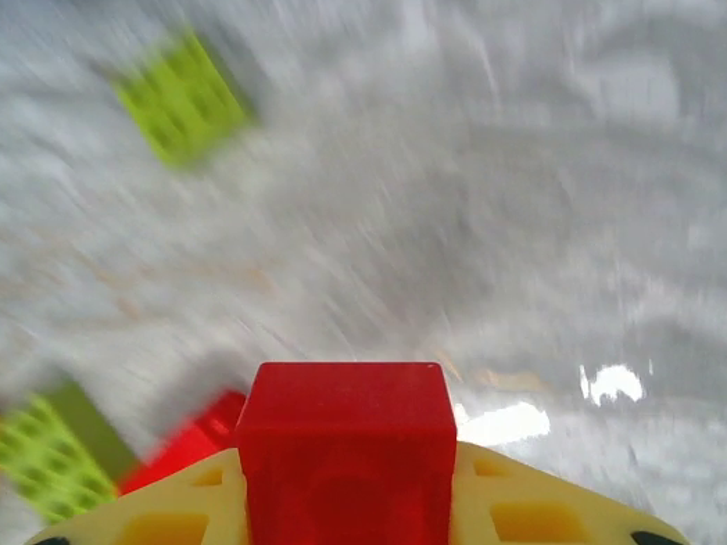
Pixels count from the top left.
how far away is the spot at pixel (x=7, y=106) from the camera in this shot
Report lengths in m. About 0.190 metres.
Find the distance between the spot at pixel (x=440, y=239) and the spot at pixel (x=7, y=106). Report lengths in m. About 0.163 metres.
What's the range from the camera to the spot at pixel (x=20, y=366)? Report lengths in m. About 0.201 metres.
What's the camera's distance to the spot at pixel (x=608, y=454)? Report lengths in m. About 0.182 metres.
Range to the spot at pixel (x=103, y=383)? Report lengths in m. About 0.199 metres.
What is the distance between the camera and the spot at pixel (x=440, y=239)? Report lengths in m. About 0.180 metres.
